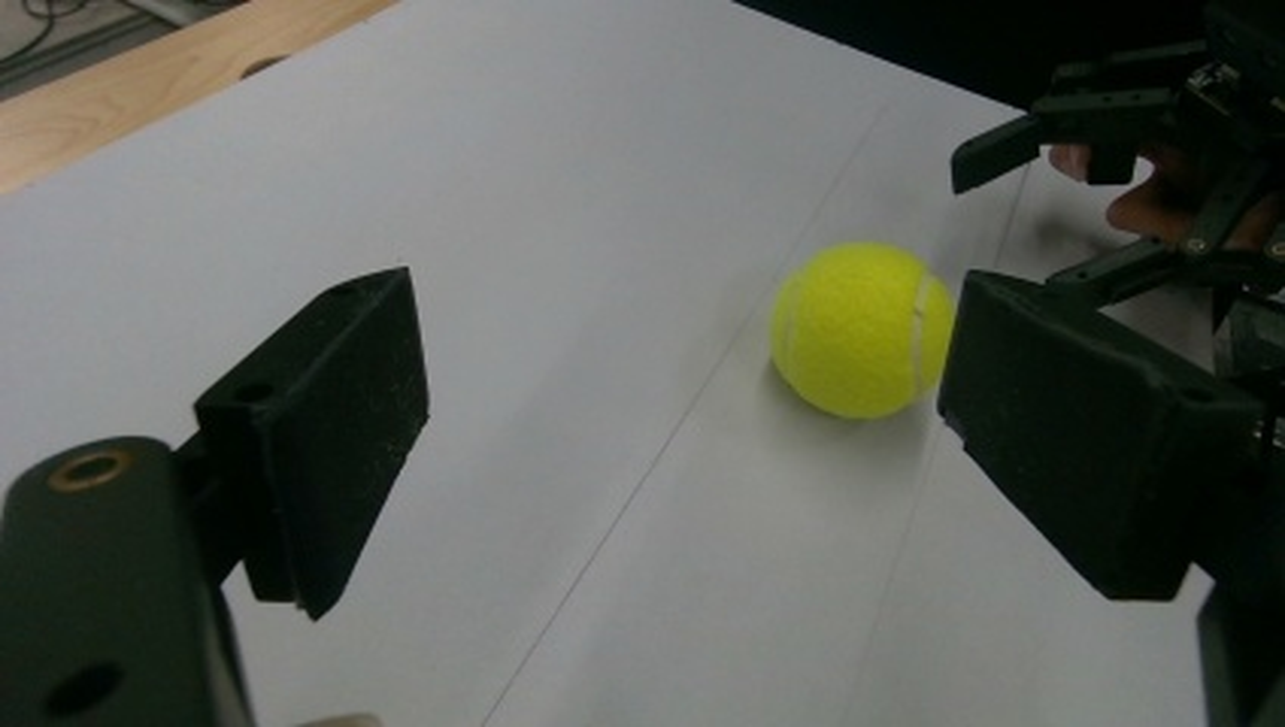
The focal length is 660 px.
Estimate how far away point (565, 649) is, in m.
0.201
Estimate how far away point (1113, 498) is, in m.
0.073
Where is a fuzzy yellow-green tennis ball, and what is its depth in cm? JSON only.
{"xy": [862, 316], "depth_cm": 22.2}
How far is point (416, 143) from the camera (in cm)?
33.9
